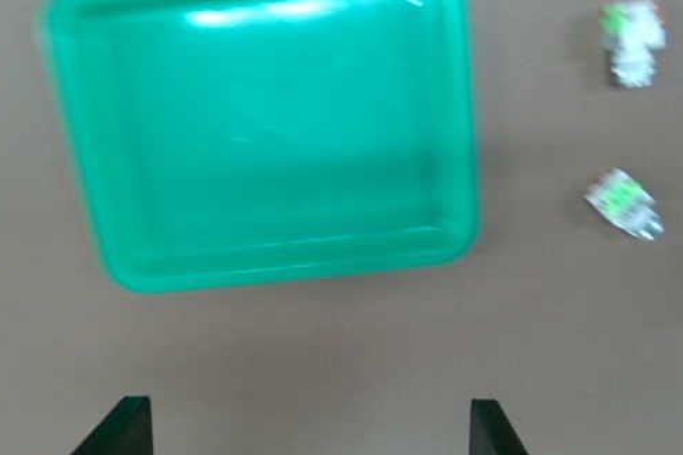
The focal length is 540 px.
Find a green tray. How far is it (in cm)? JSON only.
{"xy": [269, 110], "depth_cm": 46.8}
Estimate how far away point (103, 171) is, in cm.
45.5
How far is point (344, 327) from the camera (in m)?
0.530
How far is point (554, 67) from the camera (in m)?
0.457
